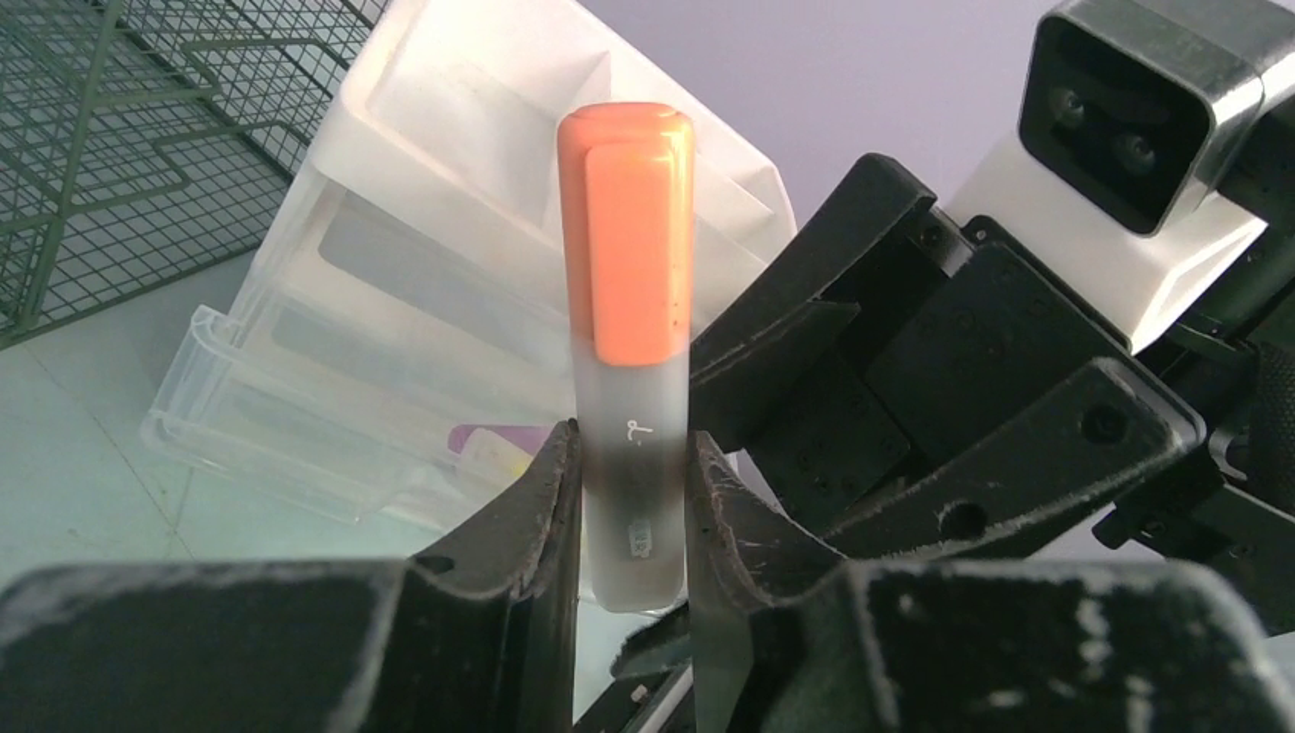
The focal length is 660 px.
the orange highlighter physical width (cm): 2
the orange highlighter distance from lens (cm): 11
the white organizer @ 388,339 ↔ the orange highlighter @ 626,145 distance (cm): 23
